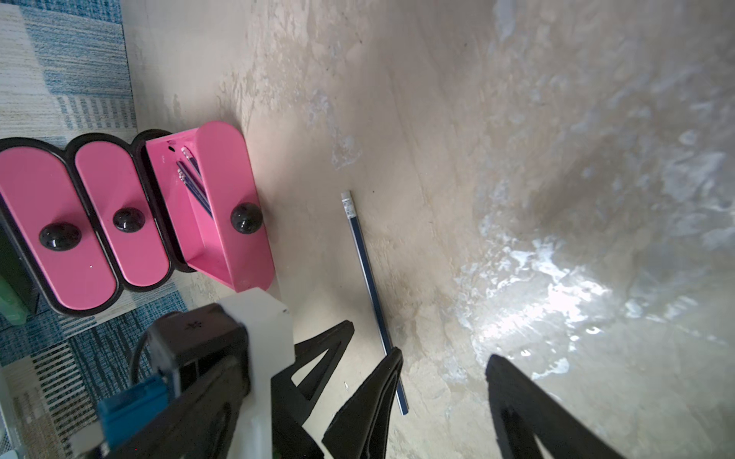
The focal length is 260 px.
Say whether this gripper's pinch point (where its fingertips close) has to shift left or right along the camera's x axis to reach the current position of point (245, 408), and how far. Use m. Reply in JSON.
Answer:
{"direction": "left", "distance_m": 0.051}

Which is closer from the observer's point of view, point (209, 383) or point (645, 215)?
point (209, 383)

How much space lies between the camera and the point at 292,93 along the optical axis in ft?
0.677

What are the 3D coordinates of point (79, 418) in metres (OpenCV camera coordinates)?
(-0.679, 0.427, 0.615)

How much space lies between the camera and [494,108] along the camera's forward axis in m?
0.122

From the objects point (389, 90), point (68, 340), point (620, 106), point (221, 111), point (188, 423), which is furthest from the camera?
point (68, 340)

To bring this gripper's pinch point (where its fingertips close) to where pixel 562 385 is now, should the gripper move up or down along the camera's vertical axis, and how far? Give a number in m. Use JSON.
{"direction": "down", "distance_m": 0.030}

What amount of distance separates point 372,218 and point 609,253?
129 mm

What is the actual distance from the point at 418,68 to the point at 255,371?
159mm

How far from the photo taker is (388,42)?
14.5 centimetres

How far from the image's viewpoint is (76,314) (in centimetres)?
31.1

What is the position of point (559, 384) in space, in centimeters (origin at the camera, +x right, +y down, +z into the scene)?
(10.7, 8.0, 14.0)

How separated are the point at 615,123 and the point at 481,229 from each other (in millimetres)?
66

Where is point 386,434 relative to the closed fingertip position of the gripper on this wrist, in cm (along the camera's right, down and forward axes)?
(1.5, 7.7, 7.4)

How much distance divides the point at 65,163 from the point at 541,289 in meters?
0.459

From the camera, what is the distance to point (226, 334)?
99 millimetres

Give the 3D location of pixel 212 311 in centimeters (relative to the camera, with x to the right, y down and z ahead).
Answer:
(-6.3, 3.3, 10.8)

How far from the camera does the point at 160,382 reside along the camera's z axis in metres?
0.091

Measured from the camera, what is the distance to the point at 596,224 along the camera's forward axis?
0.363 ft

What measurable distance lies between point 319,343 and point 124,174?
327 mm

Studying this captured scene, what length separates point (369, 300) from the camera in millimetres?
222

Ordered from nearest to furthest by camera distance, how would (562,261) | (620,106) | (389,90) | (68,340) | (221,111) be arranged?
(620,106) → (562,261) → (389,90) → (221,111) → (68,340)

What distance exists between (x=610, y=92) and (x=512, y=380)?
0.342ft

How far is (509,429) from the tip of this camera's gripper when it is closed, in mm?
49

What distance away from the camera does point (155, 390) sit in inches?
3.50

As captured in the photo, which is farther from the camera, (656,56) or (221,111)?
(221,111)

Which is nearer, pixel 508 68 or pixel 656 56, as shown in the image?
pixel 656 56
